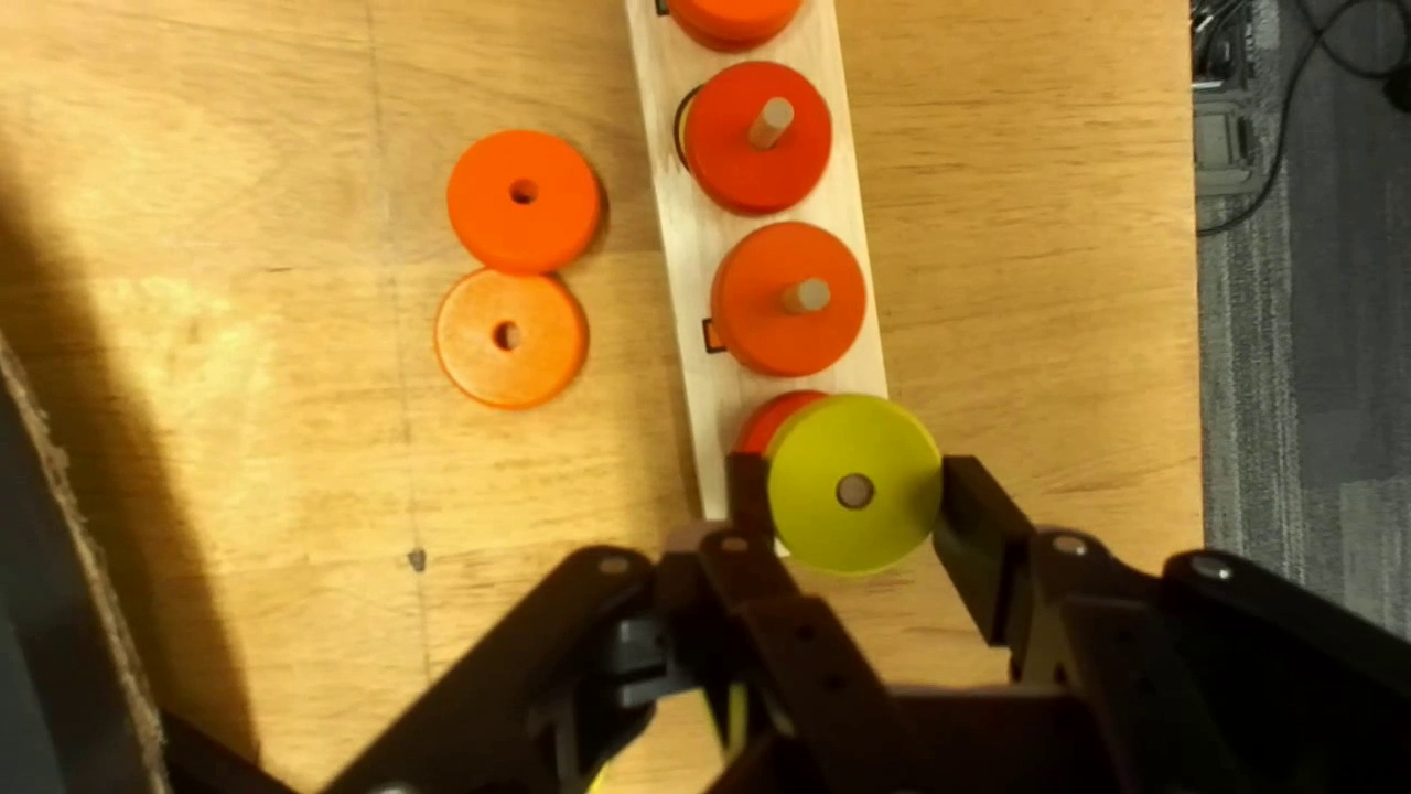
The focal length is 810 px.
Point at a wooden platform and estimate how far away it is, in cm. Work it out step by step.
Location: (702, 229)
Edge pixels: (665, 261), (864, 230)
Size in the image = sqrt((864 - 665)^2 + (261 - 230)^2) = 201 px
Actual size: about 5.2 cm
Depth = focal length * actual size / size in the image = 810 * 5.2 / 201 = 21.0 cm
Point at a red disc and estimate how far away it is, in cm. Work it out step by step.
Location: (756, 180)
Edge pixels: (757, 62), (757, 213)
Size in the image = 213 - 62 = 151 px
Actual size: about 3.6 cm
Depth = focal length * actual size / size in the image = 810 * 3.6 / 151 = 19.3 cm
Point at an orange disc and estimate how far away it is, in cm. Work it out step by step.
Location: (521, 191)
Edge pixels: (448, 202), (600, 202)
Size in the image = 600 - 448 = 152 px
Actual size: about 3.7 cm
Depth = focal length * actual size / size in the image = 810 * 3.7 / 152 = 19.7 cm
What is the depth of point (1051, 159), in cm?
23.3
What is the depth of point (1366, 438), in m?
1.26
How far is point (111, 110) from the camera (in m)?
0.20
